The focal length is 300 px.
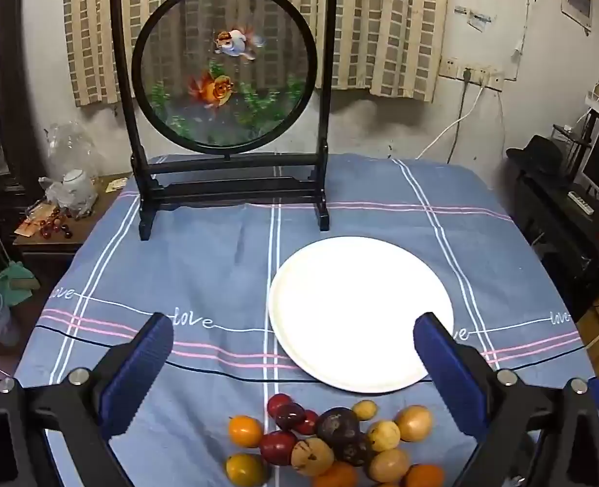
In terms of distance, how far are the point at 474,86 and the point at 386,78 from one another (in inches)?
19.01

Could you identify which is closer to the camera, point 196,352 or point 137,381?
point 137,381

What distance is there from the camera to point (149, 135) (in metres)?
1.113

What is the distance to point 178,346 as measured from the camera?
35.4 centimetres

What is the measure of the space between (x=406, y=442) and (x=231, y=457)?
19.4 centimetres

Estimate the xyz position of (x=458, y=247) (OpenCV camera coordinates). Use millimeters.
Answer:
(292, 10, 494)

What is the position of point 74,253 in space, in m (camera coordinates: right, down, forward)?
(-0.832, 0.048, 0.879)

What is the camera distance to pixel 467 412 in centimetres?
6.6

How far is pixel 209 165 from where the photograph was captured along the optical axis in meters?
0.507

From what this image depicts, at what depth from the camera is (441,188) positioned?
0.625 m

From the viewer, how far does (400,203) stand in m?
0.582

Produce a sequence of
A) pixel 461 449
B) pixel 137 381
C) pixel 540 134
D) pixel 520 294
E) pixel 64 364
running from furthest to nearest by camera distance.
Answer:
pixel 540 134 → pixel 520 294 → pixel 64 364 → pixel 461 449 → pixel 137 381

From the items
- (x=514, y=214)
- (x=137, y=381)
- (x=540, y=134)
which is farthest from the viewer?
(x=514, y=214)

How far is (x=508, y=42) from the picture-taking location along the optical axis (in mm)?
807

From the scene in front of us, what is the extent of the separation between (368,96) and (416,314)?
93.2 centimetres

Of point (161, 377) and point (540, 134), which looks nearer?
point (161, 377)

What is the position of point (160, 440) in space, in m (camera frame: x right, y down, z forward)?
(-0.155, 0.227, 0.258)

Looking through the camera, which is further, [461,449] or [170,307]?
[170,307]

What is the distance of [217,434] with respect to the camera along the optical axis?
10.84 inches

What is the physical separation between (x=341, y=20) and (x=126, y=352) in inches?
40.98

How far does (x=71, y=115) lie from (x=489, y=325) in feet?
5.401

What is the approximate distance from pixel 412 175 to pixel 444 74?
0.668 metres

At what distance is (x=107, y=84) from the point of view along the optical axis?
2.755ft
